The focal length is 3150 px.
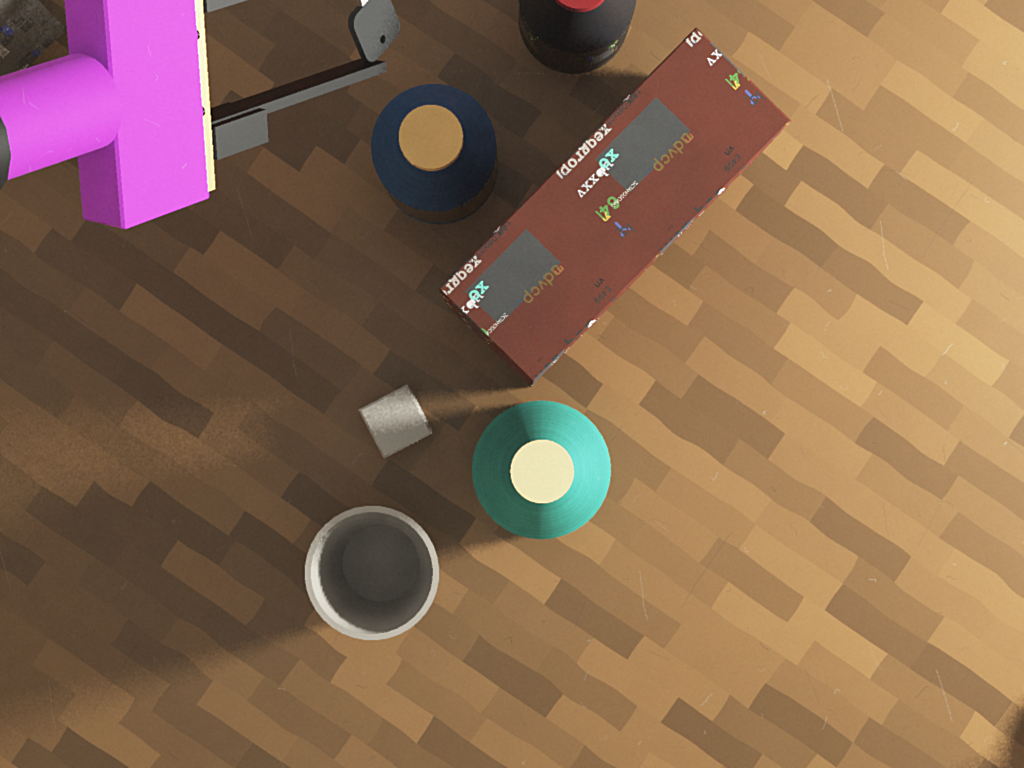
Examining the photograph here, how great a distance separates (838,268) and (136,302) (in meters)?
0.367

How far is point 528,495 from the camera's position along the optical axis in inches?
58.88

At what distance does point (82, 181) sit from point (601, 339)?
387mm

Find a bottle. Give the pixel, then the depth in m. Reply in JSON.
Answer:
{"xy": [541, 469], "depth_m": 1.496}

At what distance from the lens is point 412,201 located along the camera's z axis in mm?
1523

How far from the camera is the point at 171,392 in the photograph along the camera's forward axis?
1.646 meters

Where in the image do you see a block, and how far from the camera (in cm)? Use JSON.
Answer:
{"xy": [396, 421], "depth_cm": 161.8}

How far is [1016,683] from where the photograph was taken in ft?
5.395

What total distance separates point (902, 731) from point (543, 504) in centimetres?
25.9

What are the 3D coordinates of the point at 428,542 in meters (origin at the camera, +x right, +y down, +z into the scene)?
(-0.041, 0.077, 1.538)

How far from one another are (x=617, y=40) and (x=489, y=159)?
101 mm

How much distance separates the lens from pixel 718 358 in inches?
64.81

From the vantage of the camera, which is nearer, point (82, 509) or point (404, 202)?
point (404, 202)

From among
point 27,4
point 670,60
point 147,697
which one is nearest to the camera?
point 670,60

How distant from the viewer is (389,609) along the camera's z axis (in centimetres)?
160.9

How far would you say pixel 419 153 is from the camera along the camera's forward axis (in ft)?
4.833

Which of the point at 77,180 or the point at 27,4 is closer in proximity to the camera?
the point at 27,4

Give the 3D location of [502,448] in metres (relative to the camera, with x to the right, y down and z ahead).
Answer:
(-0.005, 0.031, 1.524)

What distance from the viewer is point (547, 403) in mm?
1540
